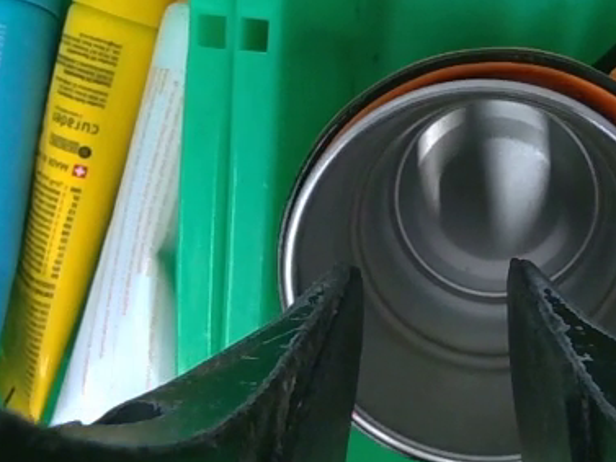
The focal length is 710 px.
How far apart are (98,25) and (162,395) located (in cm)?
15.2

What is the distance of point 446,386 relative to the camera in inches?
5.95

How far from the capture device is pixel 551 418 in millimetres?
84

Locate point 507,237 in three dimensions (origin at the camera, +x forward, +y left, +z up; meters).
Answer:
(0.163, -0.047, -0.002)

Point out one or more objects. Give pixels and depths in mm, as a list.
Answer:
- orange-sleeved steel mug (481,175): 160 mm

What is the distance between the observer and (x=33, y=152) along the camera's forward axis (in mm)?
225

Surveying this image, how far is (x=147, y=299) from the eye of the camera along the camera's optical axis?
0.673 ft

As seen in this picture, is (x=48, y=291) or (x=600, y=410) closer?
(x=600, y=410)

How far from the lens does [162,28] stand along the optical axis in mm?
206

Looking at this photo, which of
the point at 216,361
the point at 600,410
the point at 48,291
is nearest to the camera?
the point at 600,410

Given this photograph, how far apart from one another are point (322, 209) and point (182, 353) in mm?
55

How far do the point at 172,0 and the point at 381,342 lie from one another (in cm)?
12.0

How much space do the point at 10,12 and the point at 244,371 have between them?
16.6 cm

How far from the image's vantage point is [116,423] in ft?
0.247

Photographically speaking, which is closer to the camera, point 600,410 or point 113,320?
point 600,410

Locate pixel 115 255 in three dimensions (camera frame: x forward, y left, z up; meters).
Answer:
(0.210, 0.051, -0.006)

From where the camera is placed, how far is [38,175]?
22.3cm

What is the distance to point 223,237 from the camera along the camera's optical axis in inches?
6.45
